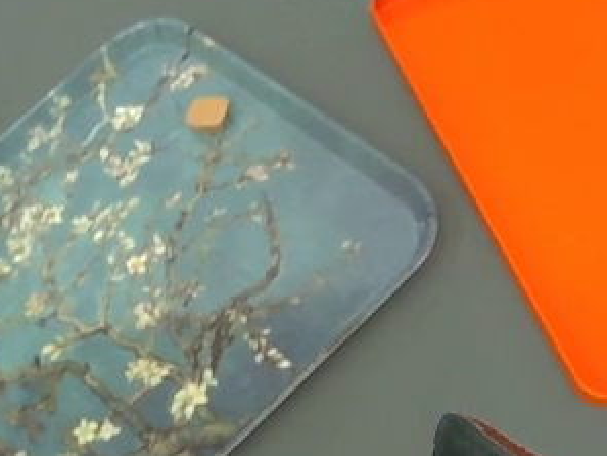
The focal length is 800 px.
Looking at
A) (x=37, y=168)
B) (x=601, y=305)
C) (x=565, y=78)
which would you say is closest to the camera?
(x=601, y=305)

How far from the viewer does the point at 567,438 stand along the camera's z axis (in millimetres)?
407

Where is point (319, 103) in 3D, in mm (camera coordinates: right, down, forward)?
(10, -83, 557)

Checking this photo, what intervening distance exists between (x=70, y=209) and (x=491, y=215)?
0.279 m

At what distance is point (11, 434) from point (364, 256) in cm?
24.1

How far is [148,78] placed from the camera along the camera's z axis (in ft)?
1.976

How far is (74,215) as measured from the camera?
1.791ft

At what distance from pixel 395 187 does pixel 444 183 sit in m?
0.029

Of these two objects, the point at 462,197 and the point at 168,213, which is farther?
the point at 168,213

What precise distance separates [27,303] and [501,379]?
30.0cm

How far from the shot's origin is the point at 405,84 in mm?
549

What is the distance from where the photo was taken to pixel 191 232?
0.517 meters

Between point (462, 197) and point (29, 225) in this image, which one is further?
point (29, 225)

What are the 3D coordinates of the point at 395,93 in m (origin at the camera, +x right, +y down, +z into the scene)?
(0.059, -0.087, 0.548)

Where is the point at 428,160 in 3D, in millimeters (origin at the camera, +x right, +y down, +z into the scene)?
(76, -40, 514)

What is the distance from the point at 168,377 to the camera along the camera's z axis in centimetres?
46.5

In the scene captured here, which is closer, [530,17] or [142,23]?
[530,17]

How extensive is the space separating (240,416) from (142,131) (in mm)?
231

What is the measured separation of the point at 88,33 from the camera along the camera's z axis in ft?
2.131

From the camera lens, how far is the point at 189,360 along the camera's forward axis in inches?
18.42

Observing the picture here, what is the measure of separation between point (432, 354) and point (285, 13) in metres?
0.292

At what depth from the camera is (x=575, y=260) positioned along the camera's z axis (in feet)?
1.505

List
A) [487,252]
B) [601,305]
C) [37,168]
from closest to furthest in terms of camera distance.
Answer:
[601,305]
[487,252]
[37,168]
